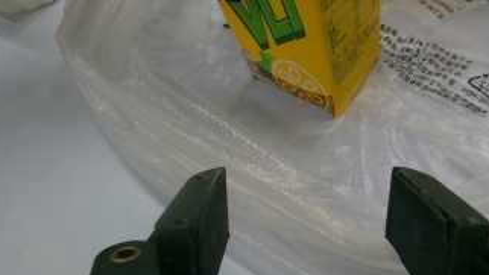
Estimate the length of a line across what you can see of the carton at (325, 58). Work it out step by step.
Physical size: about 6.9 cm
Endpoints: (246, 58), (377, 58)
Size in pixels = 377 - 246 = 131 px
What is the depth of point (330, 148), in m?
0.167
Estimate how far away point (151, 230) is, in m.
0.174
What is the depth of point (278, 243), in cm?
14.6
